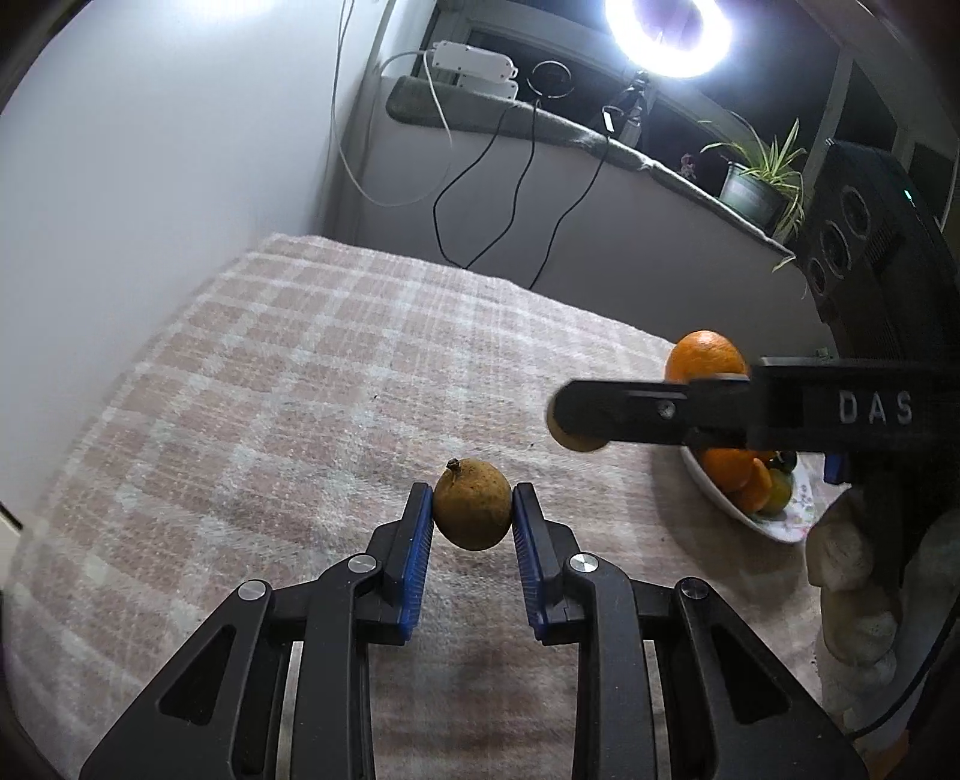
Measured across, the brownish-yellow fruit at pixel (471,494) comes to 2.4 cm.
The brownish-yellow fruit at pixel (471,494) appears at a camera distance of 10.9 cm.
